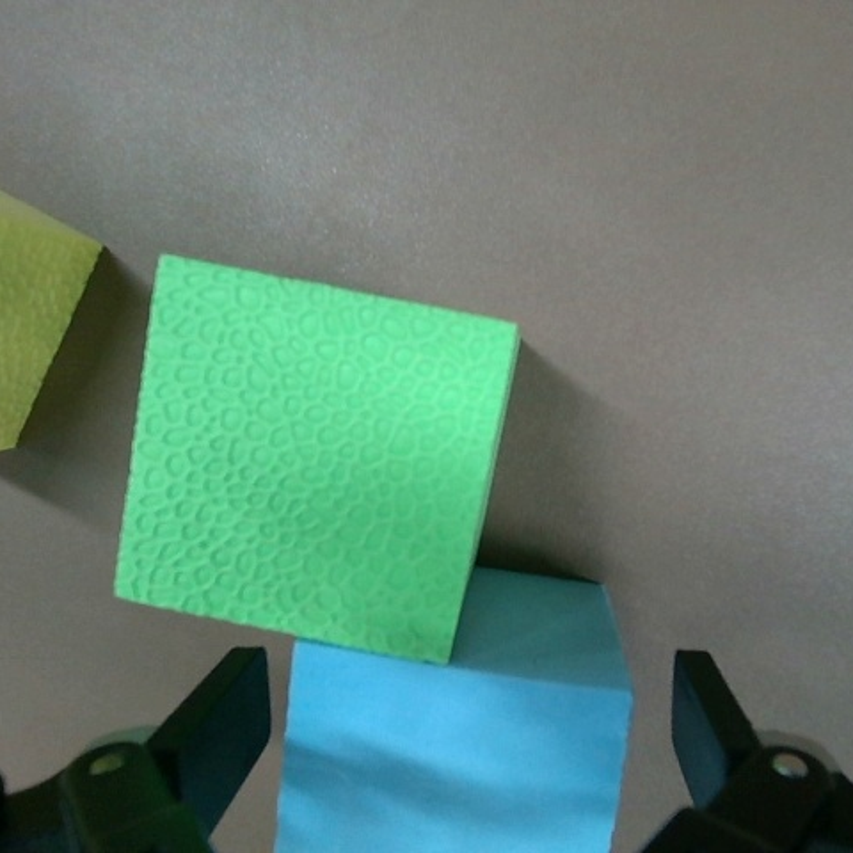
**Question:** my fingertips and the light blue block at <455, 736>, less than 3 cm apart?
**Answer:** no

